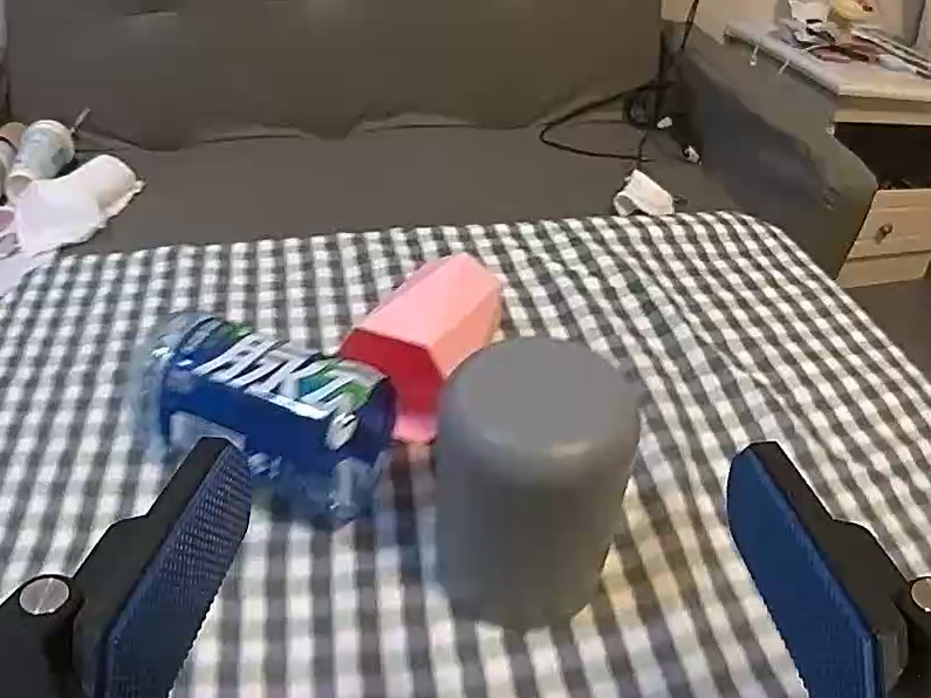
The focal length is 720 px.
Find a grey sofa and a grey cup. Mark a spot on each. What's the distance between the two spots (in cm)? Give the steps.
Grey sofa: at (327, 66), depth ≈ 114.5 cm
Grey cup: at (539, 481), depth ≈ 21.4 cm
Difference in the image plane ≈ 47.8 cm
Depth difference = 114.5 - 21.4 = 93.1 cm
Straight-line distance = sqrt(difference in the image plane^2 + depth difference^2) = sqrt(47.8^2 + 93.1^2) = 104.7 cm
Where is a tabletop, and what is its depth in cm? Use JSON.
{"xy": [631, 697], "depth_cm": 23.2}
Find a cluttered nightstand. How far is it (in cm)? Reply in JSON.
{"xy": [901, 110], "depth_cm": 115.7}
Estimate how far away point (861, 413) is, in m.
0.373
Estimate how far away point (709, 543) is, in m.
0.298
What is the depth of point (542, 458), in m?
0.214
